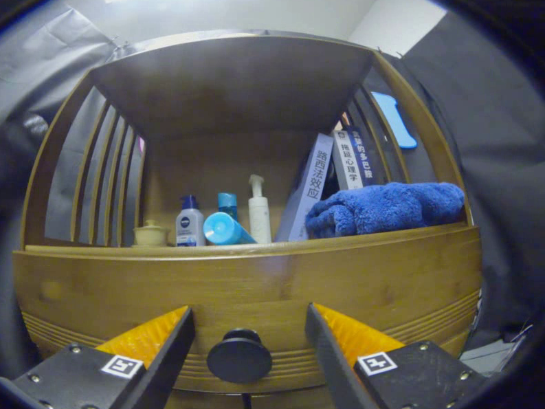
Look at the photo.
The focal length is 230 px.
### I need to know: is the point at <132, 267> over 12 inches from the camera?
No

### Is the blue cap at <190, 202> at less than 40 inches from the camera?
Yes

### Need the closer of the white pump bottle at <259, 212> and the fluffy blue towel at <384, 207> to the camera.
Weighing the white pump bottle at <259, 212> against the fluffy blue towel at <384, 207> for camera distance, the nearer is the fluffy blue towel.

### distance from camera to the point at <254, 157>?
The scene depth at the point at <254, 157> is 22.4 inches.

### What's the length of the vector from the fluffy blue towel at <384, 207> to the white pump bottle at <259, 212>?
A string stretched from the fluffy blue towel at <384, 207> to the white pump bottle at <259, 212> would measure 12.2 inches.

### Of the two, the point at <362, 309> and the point at <286, 81>, which one is farther back?
Between the point at <286, 81> and the point at <362, 309>, the one that lies farther from the camera is the point at <286, 81>.

### Hey, which is nearer the camera, the point at <170, 100> or the point at <387, 222>?
Of the point at <170, 100> and the point at <387, 222>, the one in front from the camera's view is the point at <387, 222>.

